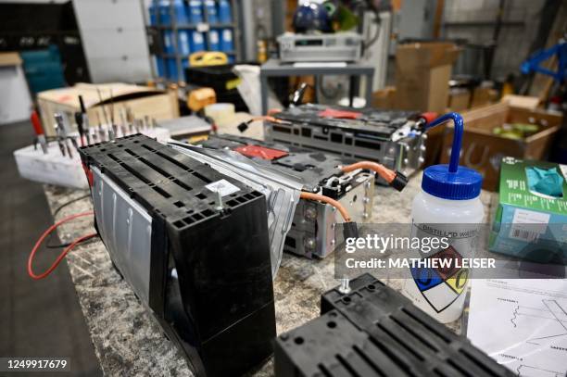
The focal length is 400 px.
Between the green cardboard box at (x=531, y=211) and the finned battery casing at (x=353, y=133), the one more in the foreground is the green cardboard box.
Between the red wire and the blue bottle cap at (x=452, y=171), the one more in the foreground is the blue bottle cap.
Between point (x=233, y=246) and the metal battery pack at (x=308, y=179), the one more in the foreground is point (x=233, y=246).
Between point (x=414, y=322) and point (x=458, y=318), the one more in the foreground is point (x=414, y=322).
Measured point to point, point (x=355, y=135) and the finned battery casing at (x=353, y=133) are 0.005 metres apart.
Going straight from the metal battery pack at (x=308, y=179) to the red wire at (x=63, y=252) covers 0.429 metres.
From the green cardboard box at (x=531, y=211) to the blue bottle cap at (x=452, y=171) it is 0.191 metres.
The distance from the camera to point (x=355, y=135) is 0.768 metres.
